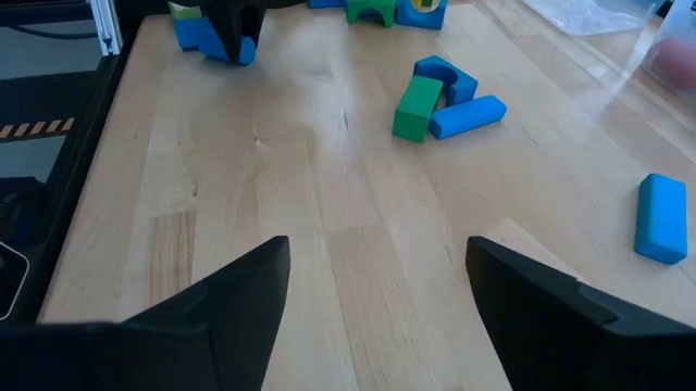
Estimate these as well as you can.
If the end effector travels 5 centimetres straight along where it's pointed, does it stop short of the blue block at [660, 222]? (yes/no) Yes
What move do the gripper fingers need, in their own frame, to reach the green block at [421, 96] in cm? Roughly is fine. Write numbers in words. Right: six centimetres, up: three centimetres, forward: twenty-four centimetres
